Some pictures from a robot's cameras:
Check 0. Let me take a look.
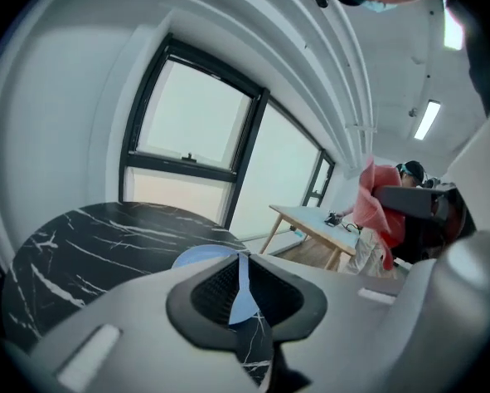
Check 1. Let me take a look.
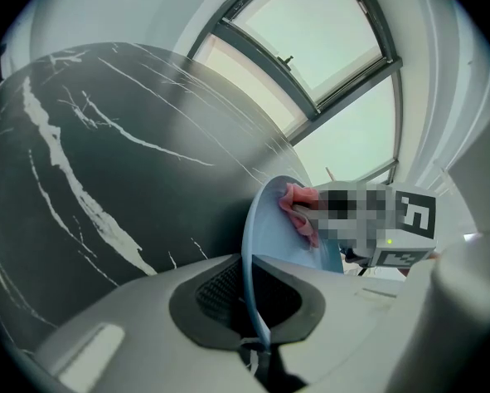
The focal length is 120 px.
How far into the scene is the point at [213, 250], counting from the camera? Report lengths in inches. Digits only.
4.0
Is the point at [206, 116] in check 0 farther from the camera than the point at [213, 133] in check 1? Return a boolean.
True
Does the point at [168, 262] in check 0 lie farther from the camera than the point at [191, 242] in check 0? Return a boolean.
False
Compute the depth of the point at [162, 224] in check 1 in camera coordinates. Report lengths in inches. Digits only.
3.3
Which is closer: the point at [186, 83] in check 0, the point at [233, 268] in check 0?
point at [233, 268] in check 0
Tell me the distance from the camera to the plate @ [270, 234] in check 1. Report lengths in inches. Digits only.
5.9
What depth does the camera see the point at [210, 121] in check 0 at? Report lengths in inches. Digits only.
34.8
